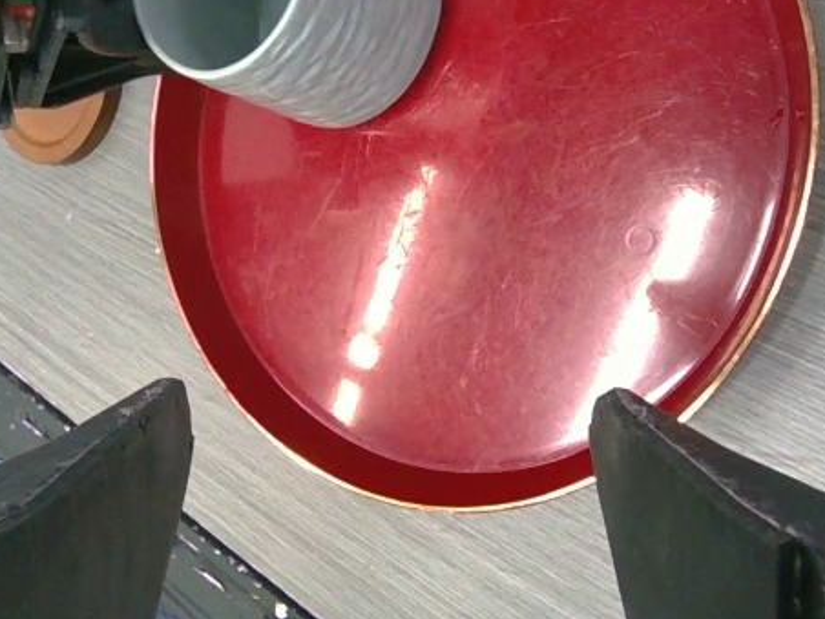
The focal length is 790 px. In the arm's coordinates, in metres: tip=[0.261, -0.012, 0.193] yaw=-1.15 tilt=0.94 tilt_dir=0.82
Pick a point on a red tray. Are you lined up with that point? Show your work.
Red tray: at (460, 263)
Spot straight below the gripper: (616, 342)
Error right in the image ≈ -0.068 m
Error up in the image ≈ 0.032 m
Image right, in the arm's axes = (cos(yaw), sin(yaw)) = (cos(-1.15), sin(-1.15)) = (0.408, -0.913)
Image up, in the arm's axes = (-sin(yaw), cos(yaw)) = (0.913, 0.408)
Move = error right * image right + error up * image up = -0.068 * (0.408, -0.913) + 0.032 * (0.913, 0.408) = (0.001, 0.075) m
Target = tip + move = (0.261, -0.012) + (0.001, 0.075) = (0.262, 0.063) m
Distance to move = sqrt(0.001^2 + 0.075^2) = 0.075 m
Lined up (within 0.02 m)? 0.075 >= 0.02, so no
